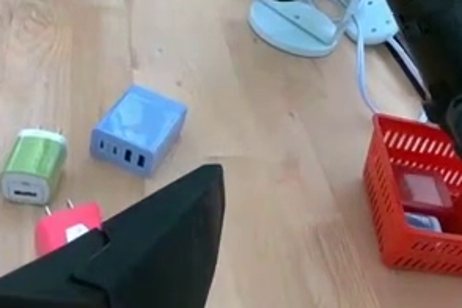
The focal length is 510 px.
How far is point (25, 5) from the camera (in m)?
0.43
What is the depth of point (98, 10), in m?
0.46
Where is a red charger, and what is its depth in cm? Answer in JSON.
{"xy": [68, 222], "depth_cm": 26.0}
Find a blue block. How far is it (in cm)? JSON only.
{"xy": [134, 134], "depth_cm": 33.1}
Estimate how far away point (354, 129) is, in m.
0.46
